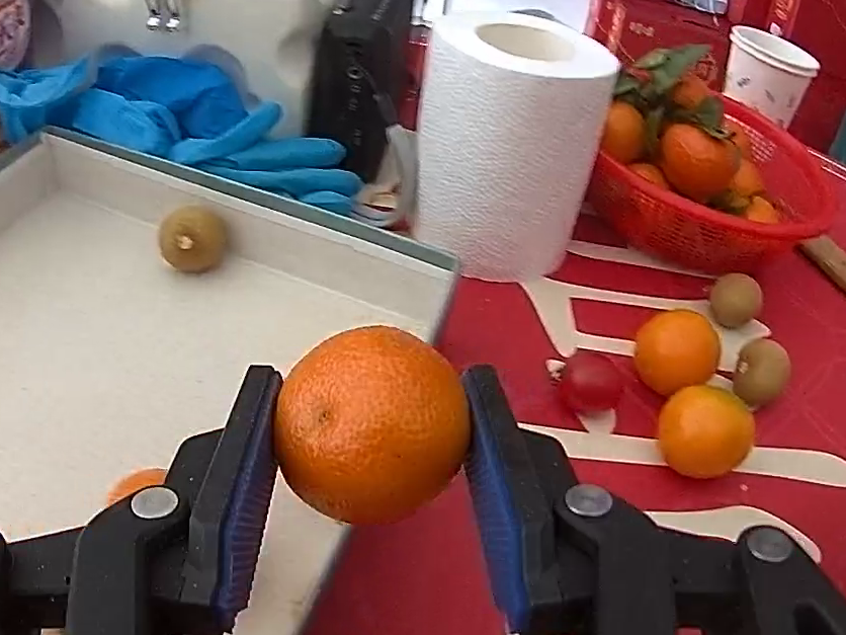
> Width of the orange please. (Unit: cm)
3.5cm
> which one closer to camera, the orange or the grey tray?
the orange
